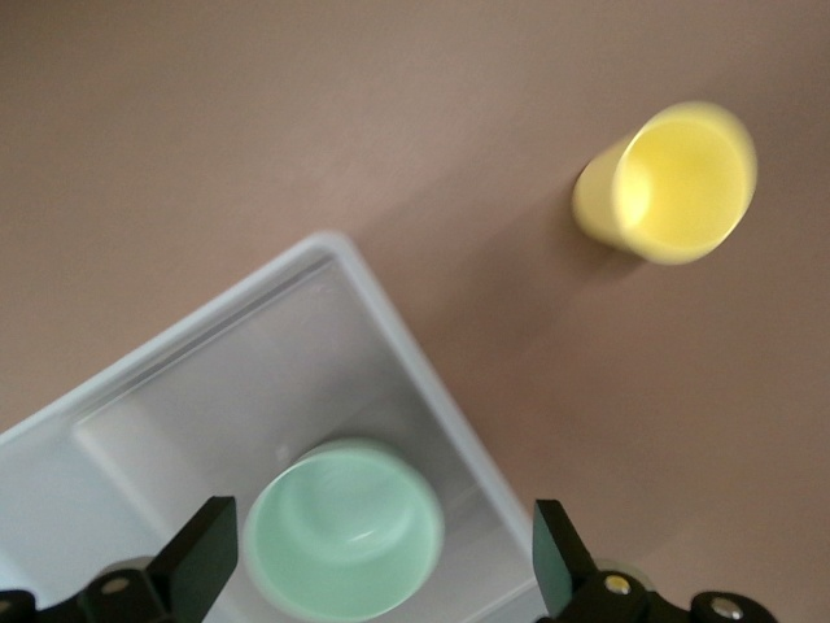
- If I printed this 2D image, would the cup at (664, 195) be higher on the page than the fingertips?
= yes
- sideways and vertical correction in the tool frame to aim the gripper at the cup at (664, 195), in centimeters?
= 17.0 to the right, then 12.7 up
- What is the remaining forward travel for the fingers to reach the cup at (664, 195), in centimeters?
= 17.4
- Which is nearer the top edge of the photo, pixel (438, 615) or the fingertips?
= the fingertips
